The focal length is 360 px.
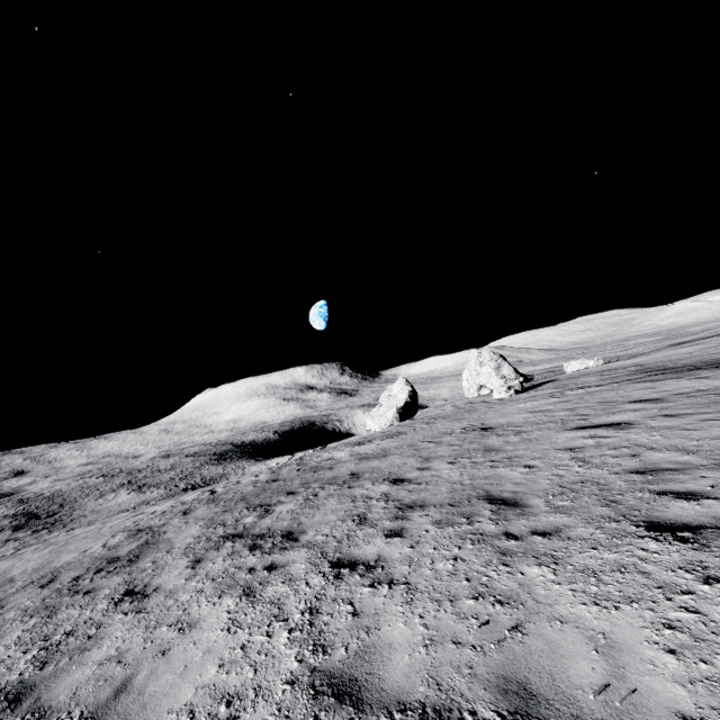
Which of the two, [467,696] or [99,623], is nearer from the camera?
[467,696]

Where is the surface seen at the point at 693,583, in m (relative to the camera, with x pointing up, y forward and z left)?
(-2.05, 3.30, -3.05)

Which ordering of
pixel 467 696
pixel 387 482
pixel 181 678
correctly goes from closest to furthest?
pixel 467 696, pixel 181 678, pixel 387 482

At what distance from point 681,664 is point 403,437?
48.8 ft

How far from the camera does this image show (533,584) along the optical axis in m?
3.82

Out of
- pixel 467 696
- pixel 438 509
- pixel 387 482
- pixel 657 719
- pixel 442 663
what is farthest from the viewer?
pixel 387 482

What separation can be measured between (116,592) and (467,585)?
21.2 feet

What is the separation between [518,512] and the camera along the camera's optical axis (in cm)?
556

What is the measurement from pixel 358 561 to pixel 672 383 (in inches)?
543

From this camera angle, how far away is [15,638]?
577 cm

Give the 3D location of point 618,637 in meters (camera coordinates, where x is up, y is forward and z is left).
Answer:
(-2.27, 2.95, -2.11)

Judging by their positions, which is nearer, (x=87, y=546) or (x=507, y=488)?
(x=507, y=488)

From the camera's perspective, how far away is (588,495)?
556 centimetres

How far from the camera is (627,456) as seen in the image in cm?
681

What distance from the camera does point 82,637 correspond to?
5.24 m

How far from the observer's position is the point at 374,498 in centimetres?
816

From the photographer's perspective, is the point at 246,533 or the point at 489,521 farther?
the point at 246,533

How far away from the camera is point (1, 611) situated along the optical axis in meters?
7.12

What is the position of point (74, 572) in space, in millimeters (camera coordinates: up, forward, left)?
(-5044, 8562, 6783)

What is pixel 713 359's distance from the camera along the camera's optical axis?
16484 millimetres

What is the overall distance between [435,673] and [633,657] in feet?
4.98

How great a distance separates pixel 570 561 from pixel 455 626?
1.56 metres

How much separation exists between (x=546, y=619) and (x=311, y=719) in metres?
2.21
